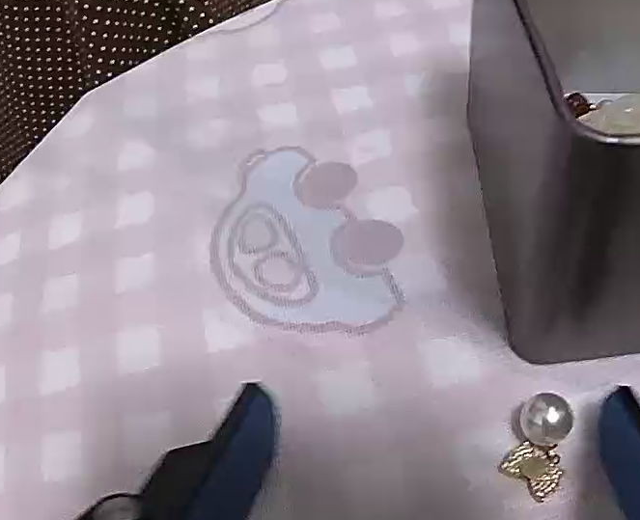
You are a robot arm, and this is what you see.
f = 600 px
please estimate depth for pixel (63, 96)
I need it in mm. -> 552 millimeters.
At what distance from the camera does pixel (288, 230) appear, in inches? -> 6.3 inches.
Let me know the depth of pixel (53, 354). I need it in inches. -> 5.8 inches.
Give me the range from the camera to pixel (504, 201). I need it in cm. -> 12.5 centimeters.
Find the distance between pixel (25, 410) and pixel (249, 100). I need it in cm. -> 12.0 centimeters.
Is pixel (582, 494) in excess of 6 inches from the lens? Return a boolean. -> False
